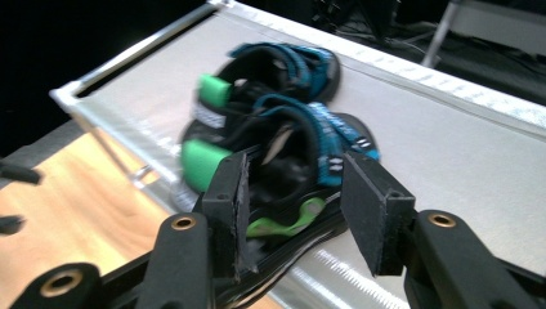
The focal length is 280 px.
What is the distance between the spot at pixel x=225, y=57 and the spot at pixel x=421, y=40, measured point to point? Answer in mm. Answer in JSON.
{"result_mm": 1800}
Which one is more distant from the lens: the spot at pixel x=338, y=264 or the spot at pixel x=225, y=57? Answer in JSON.
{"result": "spot at pixel x=225, y=57"}
How far is the spot at pixel x=338, y=264 from the spot at pixel x=95, y=263? Answer in mm. Answer in JSON.
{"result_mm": 357}
For this image, determine the depth of the spot at pixel x=477, y=52. Answer in mm. Answer in JSON.
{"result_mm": 1621}
Estimate depth: the spot at pixel x=532, y=129. Answer in mm. Answer in JSON.
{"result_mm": 255}
how far the spot at pixel x=477, y=52 from the spot at pixel x=532, y=129
Answer in mm. Answer in JSON.
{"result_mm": 1764}
What's the camera's distance to the spot at pixel x=421, y=40? Answer in mm. Answer in JSON.
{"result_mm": 1729}
How far off is the spot at pixel x=95, y=263 from whoever took this picture? Answer in mm. Answer in JSON.
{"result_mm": 385}
